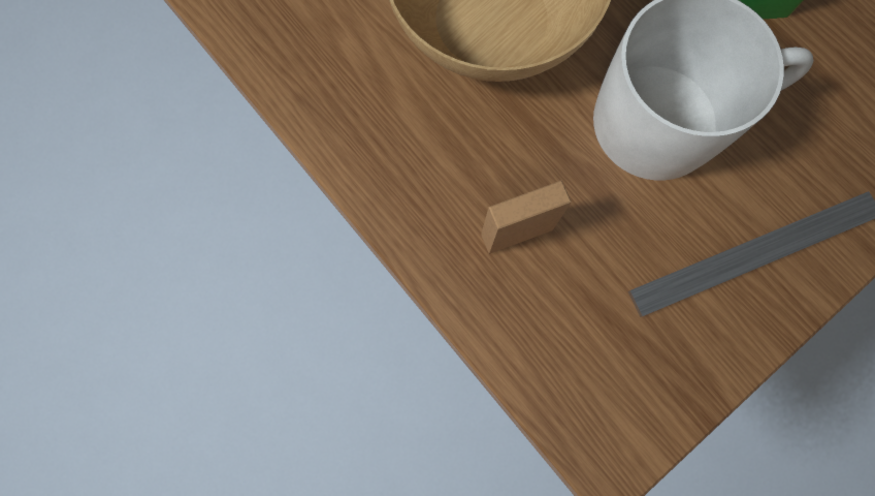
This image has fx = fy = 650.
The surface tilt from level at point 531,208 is 1 degree.
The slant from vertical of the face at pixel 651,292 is 90 degrees.
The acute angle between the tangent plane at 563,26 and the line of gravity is 41 degrees.
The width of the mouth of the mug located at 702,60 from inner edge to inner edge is 8.4 centimetres.
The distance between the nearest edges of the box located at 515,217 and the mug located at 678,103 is 5.5 centimetres.
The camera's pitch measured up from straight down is 14 degrees.
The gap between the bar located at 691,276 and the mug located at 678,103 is 5.5 centimetres.
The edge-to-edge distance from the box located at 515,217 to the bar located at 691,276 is 6.0 centimetres.
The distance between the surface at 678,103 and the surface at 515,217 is 16.3 centimetres.
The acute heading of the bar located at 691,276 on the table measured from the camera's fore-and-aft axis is 67 degrees.
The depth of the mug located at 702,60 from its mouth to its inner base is 7.6 centimetres.
